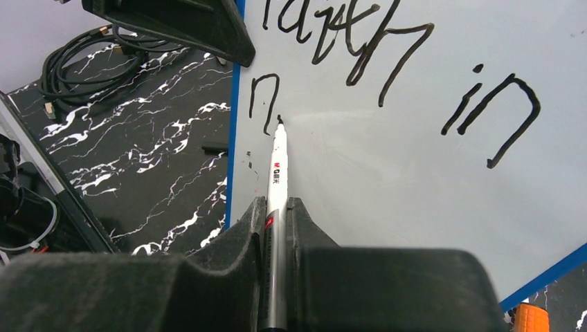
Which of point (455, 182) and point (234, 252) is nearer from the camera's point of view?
point (234, 252)

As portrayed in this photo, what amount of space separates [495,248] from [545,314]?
0.671 ft

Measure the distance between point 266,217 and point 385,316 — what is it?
92 mm

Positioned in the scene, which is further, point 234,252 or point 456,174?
point 456,174

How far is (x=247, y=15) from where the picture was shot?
0.17 m

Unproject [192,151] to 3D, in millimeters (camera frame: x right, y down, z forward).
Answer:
(-140, -24, 414)

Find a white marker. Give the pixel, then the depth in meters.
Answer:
[278, 169], 0.158 meters

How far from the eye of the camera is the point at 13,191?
273 mm

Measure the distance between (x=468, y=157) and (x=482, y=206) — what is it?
0.03 meters

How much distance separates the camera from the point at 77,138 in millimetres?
427

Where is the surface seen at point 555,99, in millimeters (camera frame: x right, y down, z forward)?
(101, -27, 114)

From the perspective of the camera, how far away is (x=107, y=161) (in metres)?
0.41

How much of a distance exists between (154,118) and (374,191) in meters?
0.38

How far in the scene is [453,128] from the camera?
142 millimetres

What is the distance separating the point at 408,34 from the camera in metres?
0.13

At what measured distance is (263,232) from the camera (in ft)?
0.34

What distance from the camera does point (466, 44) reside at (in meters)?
0.12

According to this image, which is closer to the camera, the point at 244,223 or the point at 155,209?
the point at 244,223
